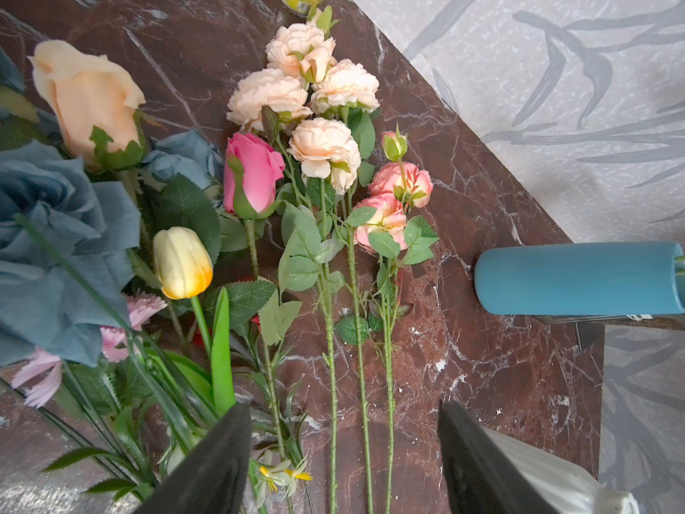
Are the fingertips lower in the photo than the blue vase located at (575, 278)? Yes
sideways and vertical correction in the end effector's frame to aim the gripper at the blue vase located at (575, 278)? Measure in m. 0.277 m to the right, 0.093 m down
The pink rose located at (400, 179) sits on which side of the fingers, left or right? Right
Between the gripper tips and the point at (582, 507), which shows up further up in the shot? The gripper tips
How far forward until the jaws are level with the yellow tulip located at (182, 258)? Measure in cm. 9.9 cm
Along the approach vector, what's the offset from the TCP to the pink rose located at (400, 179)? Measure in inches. 10.7 in
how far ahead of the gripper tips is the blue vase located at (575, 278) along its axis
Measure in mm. 236 mm
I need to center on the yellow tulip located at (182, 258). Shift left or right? Left
